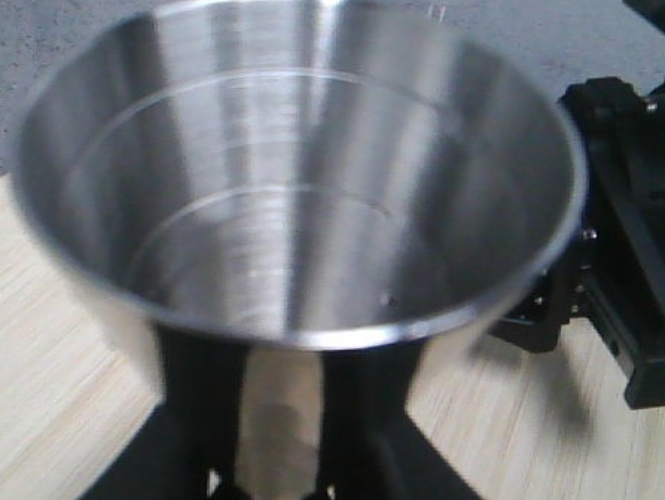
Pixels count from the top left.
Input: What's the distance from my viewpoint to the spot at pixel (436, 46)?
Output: 4.2 inches
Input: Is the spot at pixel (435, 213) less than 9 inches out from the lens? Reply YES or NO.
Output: YES
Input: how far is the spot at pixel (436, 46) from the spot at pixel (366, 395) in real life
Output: 2.1 inches
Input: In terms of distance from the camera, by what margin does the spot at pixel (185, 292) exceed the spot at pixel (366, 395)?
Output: 1.8 inches
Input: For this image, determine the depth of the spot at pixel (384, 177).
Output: 4.7 inches
